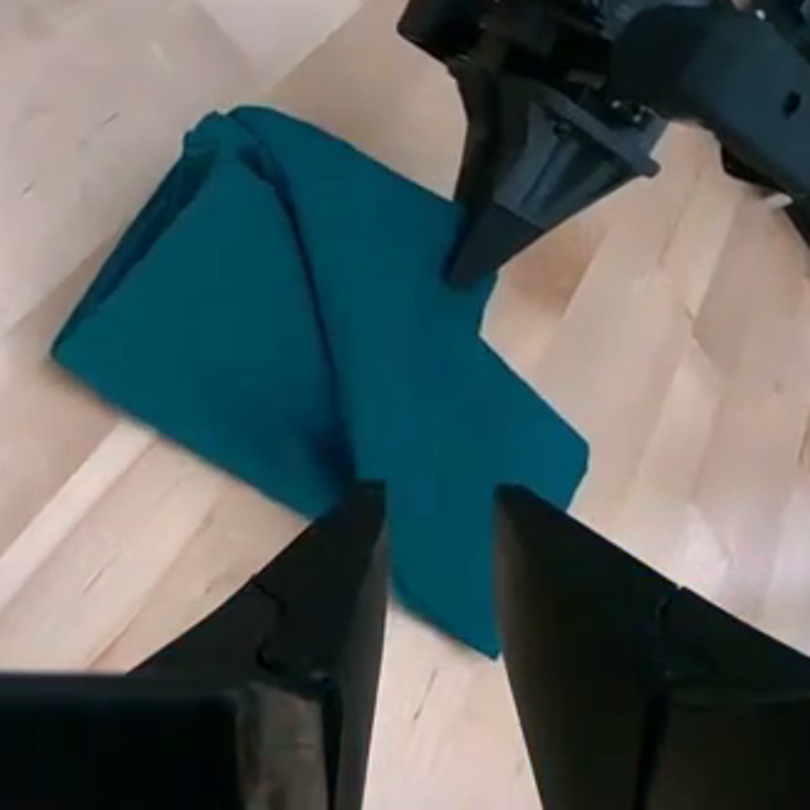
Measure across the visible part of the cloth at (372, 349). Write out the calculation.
Real size: about 12.5 cm
Endpoints: (272, 495), (456, 228)
Size in pixels = sqrt((456 - 272)^2 + (495 - 228)^2) = 324 px
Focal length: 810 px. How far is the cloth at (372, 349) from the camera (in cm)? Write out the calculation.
Depth = focal length * real size / size in pixels = 810 * 12.5 / 324 = 31.2 cm
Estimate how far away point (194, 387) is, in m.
0.290
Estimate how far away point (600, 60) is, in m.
0.265
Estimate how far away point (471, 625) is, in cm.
34.4
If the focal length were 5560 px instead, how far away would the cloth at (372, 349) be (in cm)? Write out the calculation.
Depth = focal length * real size / size in pixels = 5560 * 12.5 / 324 = 214.5 cm
